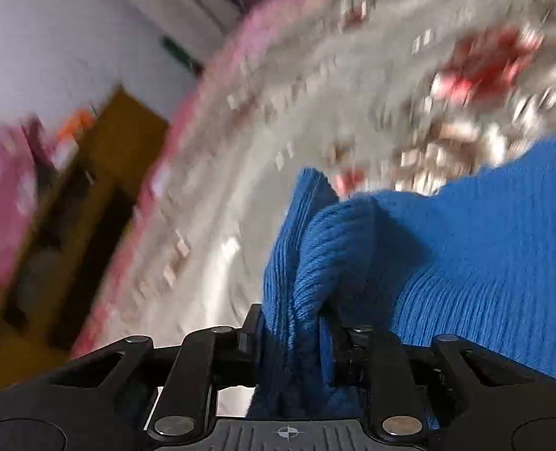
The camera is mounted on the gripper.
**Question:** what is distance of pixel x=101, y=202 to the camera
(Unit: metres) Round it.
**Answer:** ~1.26 m.

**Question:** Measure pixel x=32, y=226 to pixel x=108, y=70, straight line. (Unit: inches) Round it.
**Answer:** ~49 in.

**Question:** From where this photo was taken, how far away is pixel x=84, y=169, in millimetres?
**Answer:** ~1246 mm.

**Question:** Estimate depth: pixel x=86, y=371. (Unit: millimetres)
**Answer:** ~71 mm.

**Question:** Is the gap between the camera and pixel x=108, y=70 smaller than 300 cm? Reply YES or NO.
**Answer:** YES.

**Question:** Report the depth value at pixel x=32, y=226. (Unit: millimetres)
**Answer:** ~1078 mm.

